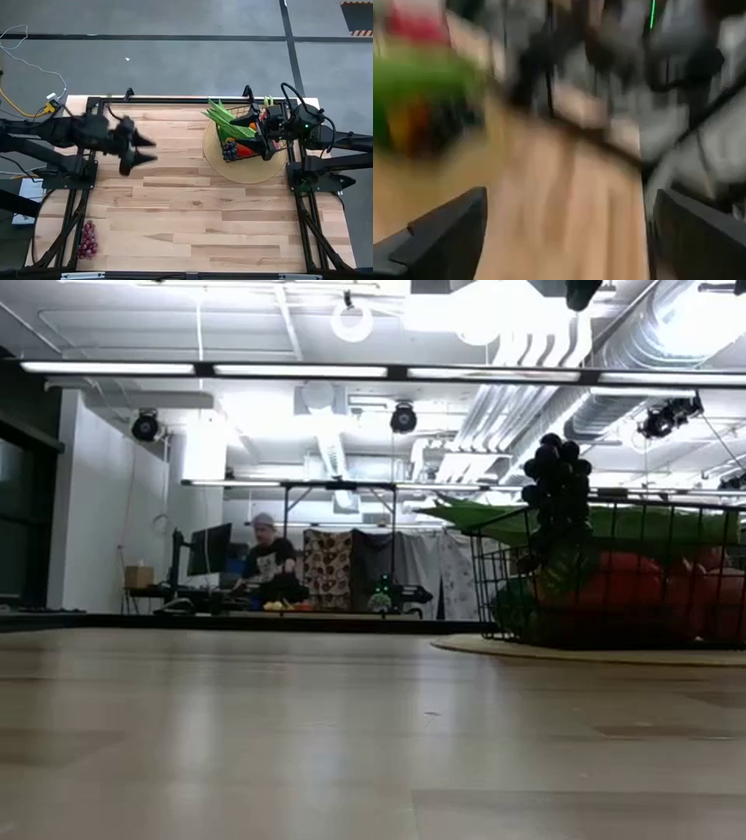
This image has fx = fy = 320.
1. Quick one: lateral offset from the jaws to the basket near (392, 102)?
Estimate: 22.8cm left.
2. how far is the basket near (392, 102) in front of gripper along the direction its pointing
About 33.3cm.
